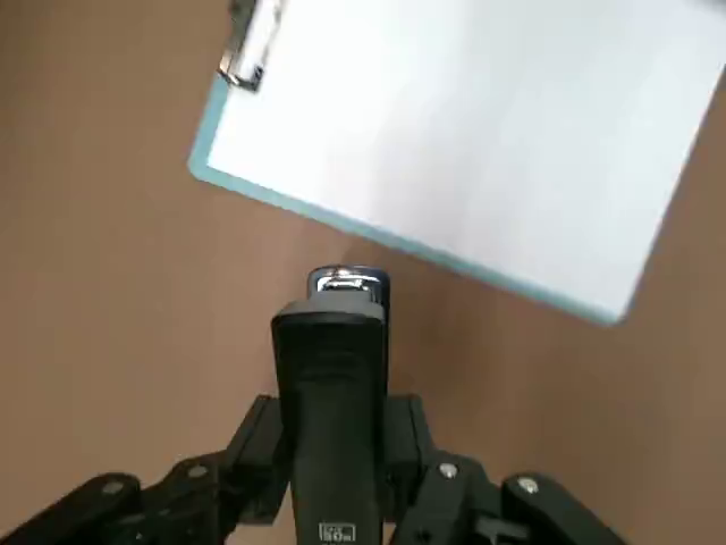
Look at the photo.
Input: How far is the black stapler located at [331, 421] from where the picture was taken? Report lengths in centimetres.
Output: 12.2 cm
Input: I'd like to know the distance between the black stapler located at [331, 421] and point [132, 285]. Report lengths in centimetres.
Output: 22.9 cm
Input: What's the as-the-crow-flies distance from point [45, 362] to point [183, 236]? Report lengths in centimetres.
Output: 12.9 cm
